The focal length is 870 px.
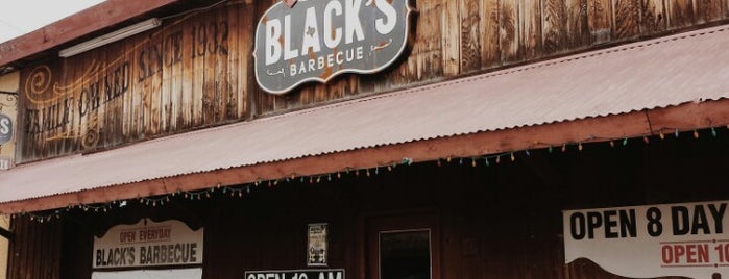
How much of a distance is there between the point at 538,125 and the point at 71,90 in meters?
8.23

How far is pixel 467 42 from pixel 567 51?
0.99 metres

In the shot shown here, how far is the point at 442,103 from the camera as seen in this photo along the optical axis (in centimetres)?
687

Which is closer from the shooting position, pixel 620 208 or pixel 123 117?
pixel 620 208

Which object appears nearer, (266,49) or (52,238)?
(266,49)

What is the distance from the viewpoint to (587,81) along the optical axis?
5.98 metres

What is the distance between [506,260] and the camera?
686 cm

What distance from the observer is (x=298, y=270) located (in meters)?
8.41

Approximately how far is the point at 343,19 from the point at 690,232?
3.89 meters

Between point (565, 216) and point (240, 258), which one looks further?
point (240, 258)

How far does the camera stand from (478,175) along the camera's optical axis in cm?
716

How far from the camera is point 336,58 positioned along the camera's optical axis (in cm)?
841

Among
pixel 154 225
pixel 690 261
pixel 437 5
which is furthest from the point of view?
pixel 154 225

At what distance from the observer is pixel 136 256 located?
1028 centimetres

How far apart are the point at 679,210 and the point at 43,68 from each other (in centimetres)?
921

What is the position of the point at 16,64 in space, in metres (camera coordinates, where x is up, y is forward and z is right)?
(1.07, 12.31, -4.95)

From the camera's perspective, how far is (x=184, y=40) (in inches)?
403

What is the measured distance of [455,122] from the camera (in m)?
6.02

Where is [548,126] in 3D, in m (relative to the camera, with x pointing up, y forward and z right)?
(0.08, 5.21, 1.10)

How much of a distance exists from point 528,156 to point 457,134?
30.8 inches

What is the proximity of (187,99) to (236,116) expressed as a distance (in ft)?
3.06

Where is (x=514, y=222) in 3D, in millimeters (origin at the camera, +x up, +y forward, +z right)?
(-657, 6867, 1191)

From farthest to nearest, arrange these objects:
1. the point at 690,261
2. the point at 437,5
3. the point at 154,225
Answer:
the point at 154,225, the point at 437,5, the point at 690,261
